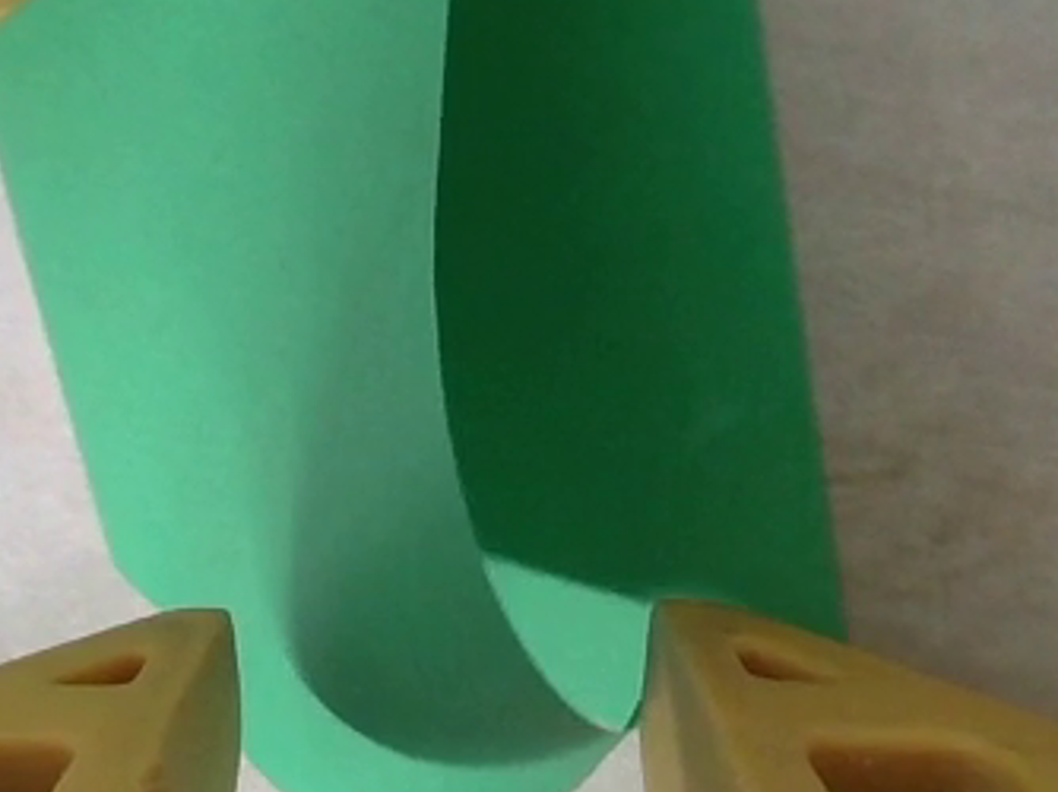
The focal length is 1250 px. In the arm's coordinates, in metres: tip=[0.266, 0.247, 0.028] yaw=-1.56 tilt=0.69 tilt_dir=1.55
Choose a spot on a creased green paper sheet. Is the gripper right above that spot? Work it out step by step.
Creased green paper sheet: at (426, 331)
Spot straight below the gripper: (567, 551)
Error right in the picture ≈ -0.015 m
Error up in the picture ≈ 0.015 m
Picture right, in the arm's axes = (cos(yaw), sin(yaw)) = (cos(-1.56), sin(-1.56)) = (0.011, -1.000)
Picture up, in the arm's axes = (-sin(yaw), cos(yaw)) = (1.000, 0.011)
Move = error right × picture right + error up × picture up = -0.015 × (0.011, -1.000) + 0.015 × (1.000, 0.011) = (0.015, 0.015) m
New position = tip + move = (0.266, 0.247) + (0.015, 0.015) = (0.281, 0.262) m
Length of the move = √(0.015² + 0.015²) = 0.021 m
Lined up (within 0.02 m)? 0.021 ≥ 0.02, so no
